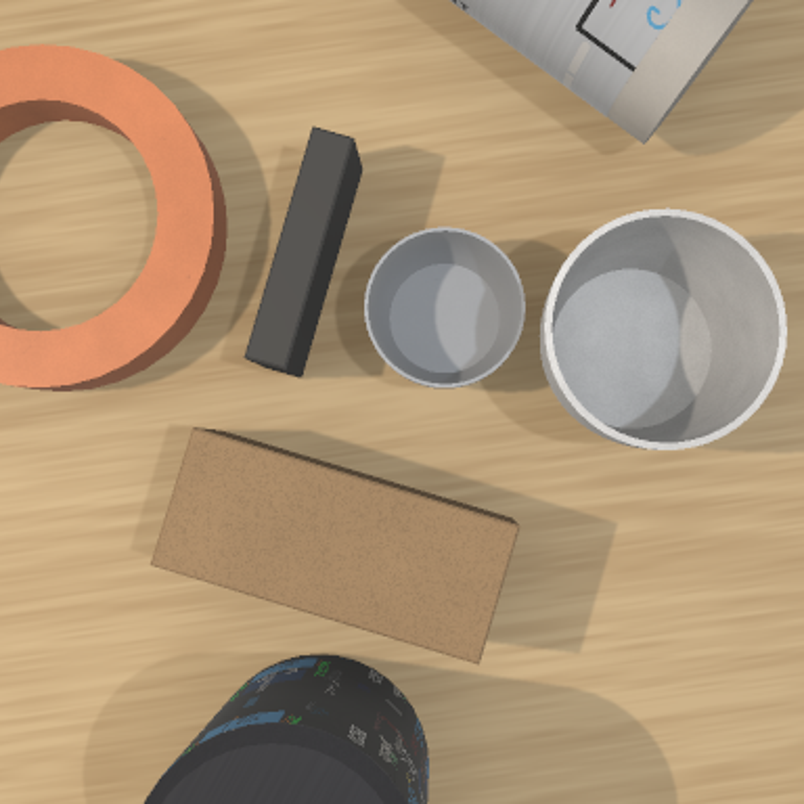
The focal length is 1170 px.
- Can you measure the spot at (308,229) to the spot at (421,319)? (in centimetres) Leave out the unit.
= 6
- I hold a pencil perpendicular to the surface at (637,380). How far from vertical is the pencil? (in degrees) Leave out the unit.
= 0
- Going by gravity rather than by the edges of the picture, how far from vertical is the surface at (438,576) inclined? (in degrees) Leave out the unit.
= 90
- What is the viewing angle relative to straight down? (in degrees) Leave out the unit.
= 3
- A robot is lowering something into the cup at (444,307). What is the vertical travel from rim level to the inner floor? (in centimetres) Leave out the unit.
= 3
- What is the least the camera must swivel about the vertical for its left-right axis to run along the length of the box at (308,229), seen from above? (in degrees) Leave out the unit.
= 74
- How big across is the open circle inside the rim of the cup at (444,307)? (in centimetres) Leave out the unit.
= 5
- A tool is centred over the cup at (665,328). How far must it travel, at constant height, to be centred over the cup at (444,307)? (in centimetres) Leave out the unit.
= 6
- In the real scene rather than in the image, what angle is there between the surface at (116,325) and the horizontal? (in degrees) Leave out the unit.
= 0
